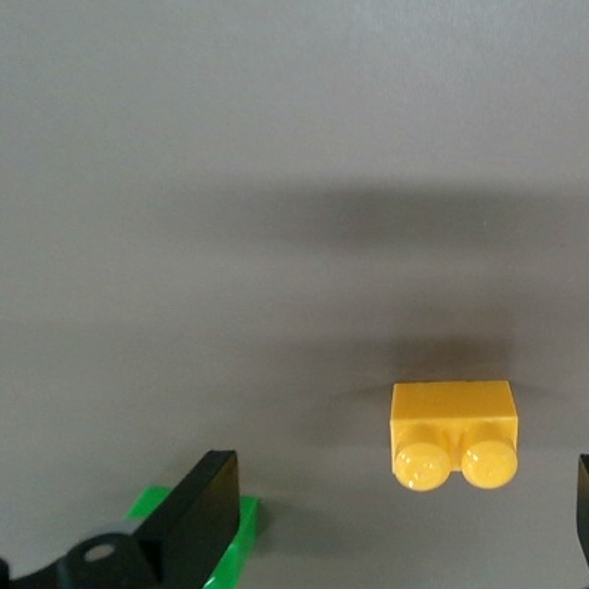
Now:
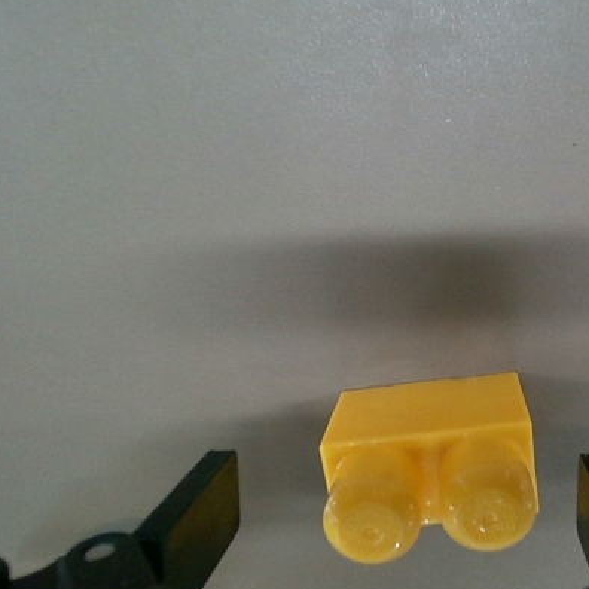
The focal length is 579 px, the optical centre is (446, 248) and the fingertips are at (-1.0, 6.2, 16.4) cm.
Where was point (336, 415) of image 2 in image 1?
[395, 400]
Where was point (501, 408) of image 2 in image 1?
[498, 405]
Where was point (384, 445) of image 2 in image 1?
[426, 423]
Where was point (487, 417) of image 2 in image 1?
[488, 410]
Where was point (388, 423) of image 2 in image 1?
[428, 409]
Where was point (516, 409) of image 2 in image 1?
[508, 407]
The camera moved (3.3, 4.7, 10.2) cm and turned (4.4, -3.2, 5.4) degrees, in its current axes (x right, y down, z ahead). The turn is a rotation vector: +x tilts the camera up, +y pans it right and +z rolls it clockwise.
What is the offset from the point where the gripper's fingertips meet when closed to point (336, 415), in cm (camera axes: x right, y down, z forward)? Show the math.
Same point in image 1: (395, 400)
Lens distortion: small
With the camera's turn undone = (395, 400) rotated by (-4.4, 3.2, -5.4) degrees = (444, 451)
Disparity in x = 444 − 336 = 108 px
Pixels from centre = 444 − 446 = -2 px
Depth = (focal length × move right − pixels from centre × move ahead) / disparity = (579 × 3.3 − (-2) × 10.2) / 108 = (1910.7 − (-20.4)) / 108 = 1931.1 / 108 = 17.9 cm
Right of the camera = (x − centre x) × depth / focal length = (336 − 446) × 17.9 / 579 = -3.4 cm
Down from the camera = (y − centre y) × depth / focal length = (415 − 248) × 17.9 / 579 = 5.2 cm
From the fingertips = (right, down, depth) − fingertips = (-3.4, 5.2, 17.9) − (-1.0, 6.2, 16.4) = (-2.4, -1.0, 1.5) cm
Between the fingers? no
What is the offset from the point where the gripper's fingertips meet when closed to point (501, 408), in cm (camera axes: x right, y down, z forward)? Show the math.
Same point in image 1: (498, 405)
Lens distortion: small
With the camera's turn undone = (498, 405) rotated by (-4.4, 3.2, -5.4) degrees = (550, 448)
Disparity in x = 550 − 501 = 49 px
Pixels from centre = 550 − 446 = 104 px
Depth = (focal length × move right − pixels from centre × move ahead) / disparity = (579 × 3.3 − 104 × 10.2) / 49 = (1910.7 − 1060.8) / 49 = 849.9 / 49 = 17.3 cm
Right of the camera = (x − centre x) × depth / focal length = (501 − 446) × 17.3 / 579 = 1.6 cm
Down from the camera = (y − centre y) × depth / focal length = (408 − 248) × 17.3 / 579 = 4.8 cm
From the fingertips = (right, down, depth) − fingertips = (1.6, 4.8, 17.3) − (-1.0, 6.2, 16.4) = (2.6, -1.4, 0.9) cm
Between the fingers? maybe
